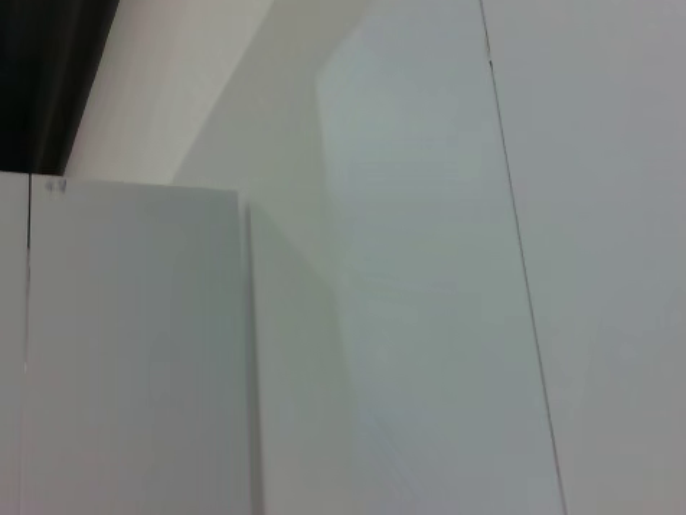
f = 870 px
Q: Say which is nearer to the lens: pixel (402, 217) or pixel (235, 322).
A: pixel (402, 217)
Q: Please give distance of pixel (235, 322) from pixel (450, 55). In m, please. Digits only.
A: 0.71
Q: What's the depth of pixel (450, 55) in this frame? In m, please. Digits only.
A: 0.97
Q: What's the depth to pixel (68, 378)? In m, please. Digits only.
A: 1.41
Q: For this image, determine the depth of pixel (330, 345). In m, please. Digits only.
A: 1.21
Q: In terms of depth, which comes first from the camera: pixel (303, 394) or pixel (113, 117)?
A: pixel (303, 394)
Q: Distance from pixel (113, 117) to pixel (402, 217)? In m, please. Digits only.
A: 1.88
